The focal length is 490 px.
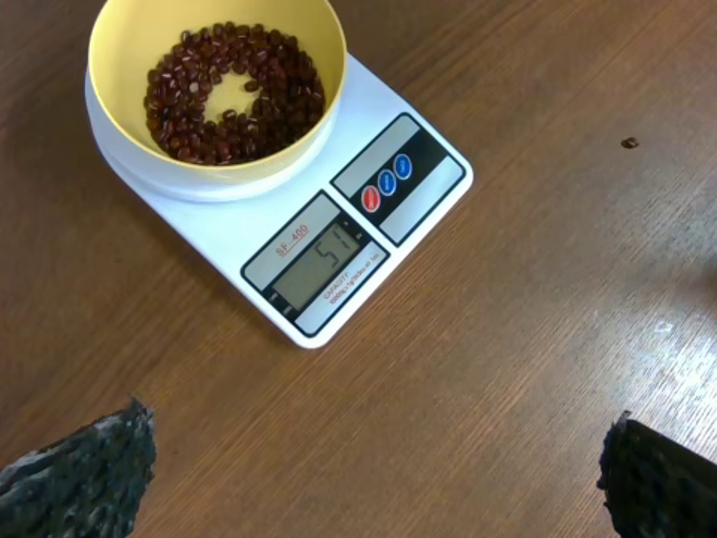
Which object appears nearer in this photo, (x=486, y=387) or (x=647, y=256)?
(x=486, y=387)

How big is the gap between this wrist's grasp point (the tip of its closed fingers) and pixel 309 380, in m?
0.193

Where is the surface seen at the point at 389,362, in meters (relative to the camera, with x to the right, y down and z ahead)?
(0.018, 0.055, 0.287)

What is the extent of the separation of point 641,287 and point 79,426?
1.135 ft

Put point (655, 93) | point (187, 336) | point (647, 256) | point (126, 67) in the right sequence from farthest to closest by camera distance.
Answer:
1. point (655, 93)
2. point (647, 256)
3. point (187, 336)
4. point (126, 67)

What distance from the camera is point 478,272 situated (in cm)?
30.2

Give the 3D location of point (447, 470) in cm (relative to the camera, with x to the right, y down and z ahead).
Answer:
(5.1, 11.5, 27.4)

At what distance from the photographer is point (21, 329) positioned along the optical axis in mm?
283

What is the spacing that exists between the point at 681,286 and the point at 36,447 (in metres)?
0.397

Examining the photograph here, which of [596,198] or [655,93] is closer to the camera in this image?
[596,198]

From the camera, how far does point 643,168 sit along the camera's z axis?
1.066ft

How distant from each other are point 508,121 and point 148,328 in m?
0.265

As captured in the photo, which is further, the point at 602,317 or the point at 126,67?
the point at 602,317

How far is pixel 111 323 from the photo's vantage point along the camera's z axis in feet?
0.936

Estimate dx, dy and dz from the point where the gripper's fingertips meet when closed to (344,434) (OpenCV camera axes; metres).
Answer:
(-0.012, 0.060, 0.181)

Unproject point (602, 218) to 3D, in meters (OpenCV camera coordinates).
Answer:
(0.163, -0.033, 0.314)

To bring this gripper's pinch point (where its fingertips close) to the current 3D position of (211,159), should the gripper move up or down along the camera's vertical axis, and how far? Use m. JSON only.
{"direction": "up", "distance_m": 0.093}

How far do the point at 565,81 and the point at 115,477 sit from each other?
359 millimetres

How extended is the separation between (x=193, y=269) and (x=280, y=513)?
0.147m

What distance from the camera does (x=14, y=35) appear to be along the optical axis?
1.072ft

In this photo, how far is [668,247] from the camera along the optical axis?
31.2 cm

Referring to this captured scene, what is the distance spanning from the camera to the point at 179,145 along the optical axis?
0.859 ft

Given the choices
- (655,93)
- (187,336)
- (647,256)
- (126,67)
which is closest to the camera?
(126,67)

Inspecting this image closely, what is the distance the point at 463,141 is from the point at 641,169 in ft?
0.416

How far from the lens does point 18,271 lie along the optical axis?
11.45 inches

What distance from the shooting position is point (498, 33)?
0.344 meters

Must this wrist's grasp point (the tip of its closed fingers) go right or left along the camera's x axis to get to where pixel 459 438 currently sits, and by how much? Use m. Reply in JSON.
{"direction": "right", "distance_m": 0.054}
